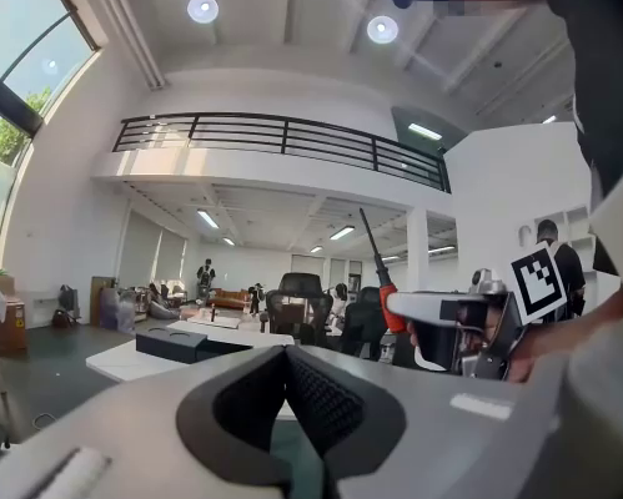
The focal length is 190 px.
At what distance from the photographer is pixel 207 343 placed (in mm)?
650

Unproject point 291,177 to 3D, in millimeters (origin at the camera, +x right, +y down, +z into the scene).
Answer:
(-262, -997, 2505)

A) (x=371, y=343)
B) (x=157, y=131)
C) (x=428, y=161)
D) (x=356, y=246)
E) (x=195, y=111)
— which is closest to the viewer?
(x=371, y=343)

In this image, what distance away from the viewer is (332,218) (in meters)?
4.466

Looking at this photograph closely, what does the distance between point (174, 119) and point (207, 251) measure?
14.775ft

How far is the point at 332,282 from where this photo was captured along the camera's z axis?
592.9 centimetres

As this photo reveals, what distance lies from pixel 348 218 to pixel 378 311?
10.161ft

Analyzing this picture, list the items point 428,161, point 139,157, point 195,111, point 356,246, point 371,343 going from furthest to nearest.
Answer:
point 356,246, point 428,161, point 195,111, point 139,157, point 371,343

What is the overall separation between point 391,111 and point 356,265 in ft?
14.367

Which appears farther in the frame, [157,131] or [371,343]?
[157,131]

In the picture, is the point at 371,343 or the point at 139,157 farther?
the point at 139,157

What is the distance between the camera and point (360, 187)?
8.953 ft

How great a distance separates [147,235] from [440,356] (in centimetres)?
569.9

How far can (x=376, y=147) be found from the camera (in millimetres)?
3191

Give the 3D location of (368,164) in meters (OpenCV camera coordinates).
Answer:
(1.027, -1.494, 3.139)

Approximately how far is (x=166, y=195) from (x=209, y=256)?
10.250 ft

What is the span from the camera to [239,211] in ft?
13.879

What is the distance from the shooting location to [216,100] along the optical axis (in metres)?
2.749

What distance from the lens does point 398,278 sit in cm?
630.0

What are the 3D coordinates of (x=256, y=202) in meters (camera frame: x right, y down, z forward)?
(-1.121, -0.980, 3.718)

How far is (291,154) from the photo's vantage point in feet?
9.222

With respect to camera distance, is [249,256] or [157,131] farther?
[249,256]

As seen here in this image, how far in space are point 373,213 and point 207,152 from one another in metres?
3.320
